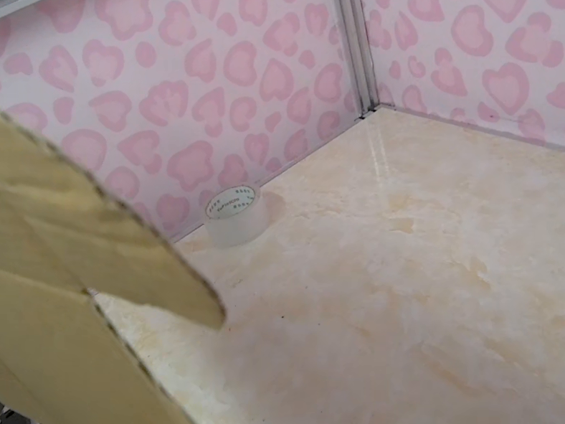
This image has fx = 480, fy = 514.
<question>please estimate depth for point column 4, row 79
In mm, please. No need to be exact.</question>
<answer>642</answer>
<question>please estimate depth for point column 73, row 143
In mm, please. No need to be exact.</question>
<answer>719</answer>
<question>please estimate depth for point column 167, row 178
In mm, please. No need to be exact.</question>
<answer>820</answer>
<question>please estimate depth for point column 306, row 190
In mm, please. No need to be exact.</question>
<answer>769</answer>
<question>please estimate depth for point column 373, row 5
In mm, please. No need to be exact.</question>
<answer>856</answer>
